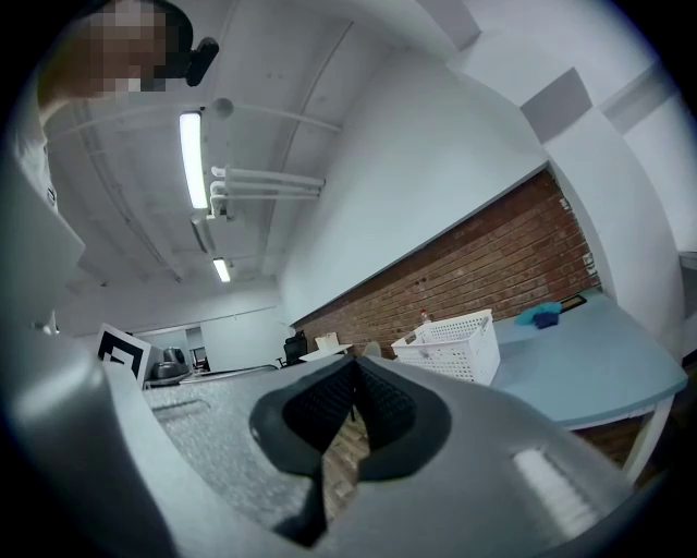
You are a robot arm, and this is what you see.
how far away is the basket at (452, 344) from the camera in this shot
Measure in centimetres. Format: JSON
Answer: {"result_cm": 42.4}
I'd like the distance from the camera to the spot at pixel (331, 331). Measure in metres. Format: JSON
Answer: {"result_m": 2.647}
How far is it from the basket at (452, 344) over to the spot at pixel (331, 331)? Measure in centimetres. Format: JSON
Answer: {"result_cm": 243.2}
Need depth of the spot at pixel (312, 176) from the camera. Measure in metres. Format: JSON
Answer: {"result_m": 2.200}
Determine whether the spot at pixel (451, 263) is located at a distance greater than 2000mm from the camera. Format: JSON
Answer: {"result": false}
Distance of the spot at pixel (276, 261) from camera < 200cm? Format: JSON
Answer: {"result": false}
